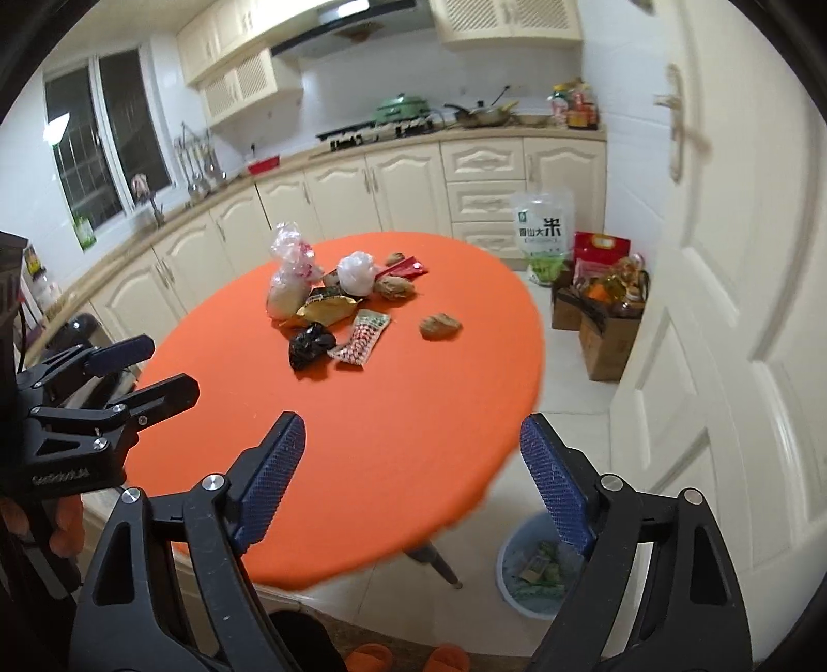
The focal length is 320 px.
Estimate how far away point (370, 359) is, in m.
0.310
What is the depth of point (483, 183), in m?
1.464
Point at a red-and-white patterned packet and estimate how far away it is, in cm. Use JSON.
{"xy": [364, 338], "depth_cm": 32.9}
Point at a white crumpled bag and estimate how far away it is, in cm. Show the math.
Position in the image: (356, 274)
Endpoints: (350, 296), (361, 251)
Size in pixels = sqrt((361 - 350)^2 + (296 - 251)^2) = 46 px
Physical size: about 5.5 cm
Distance = focal length * physical size / size in pixels = 320 * 5.5 / 46 = 38.3 cm
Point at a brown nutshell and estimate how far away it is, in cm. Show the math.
Position in the image: (439, 325)
Endpoints: (420, 333), (459, 321)
Size in pixels = sqrt((459 - 420)^2 + (333 - 321)^2) = 41 px
Physical size: about 4.1 cm
Distance = focal length * physical size / size in pixels = 320 * 4.1 / 41 = 32.0 cm
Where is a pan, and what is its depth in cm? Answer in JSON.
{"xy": [484, 116], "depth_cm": 136.9}
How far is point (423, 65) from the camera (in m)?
1.522
